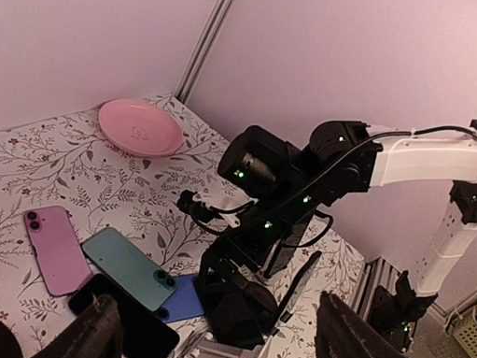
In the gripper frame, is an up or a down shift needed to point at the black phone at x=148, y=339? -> Down
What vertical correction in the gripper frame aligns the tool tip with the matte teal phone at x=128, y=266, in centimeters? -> Down: 25 centimeters
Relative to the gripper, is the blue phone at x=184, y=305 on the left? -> Yes
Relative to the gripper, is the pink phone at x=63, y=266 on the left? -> Yes
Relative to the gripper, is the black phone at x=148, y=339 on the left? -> Yes
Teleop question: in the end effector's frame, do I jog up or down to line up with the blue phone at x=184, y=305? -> Down
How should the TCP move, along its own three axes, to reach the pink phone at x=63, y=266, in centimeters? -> Left: 21 centimeters, down: 22 centimeters, forward: 22 centimeters
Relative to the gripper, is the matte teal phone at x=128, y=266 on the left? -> Yes
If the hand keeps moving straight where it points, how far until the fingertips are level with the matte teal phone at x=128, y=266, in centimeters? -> 25 centimeters
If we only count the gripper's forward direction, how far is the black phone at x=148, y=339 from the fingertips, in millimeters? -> 154 millimeters
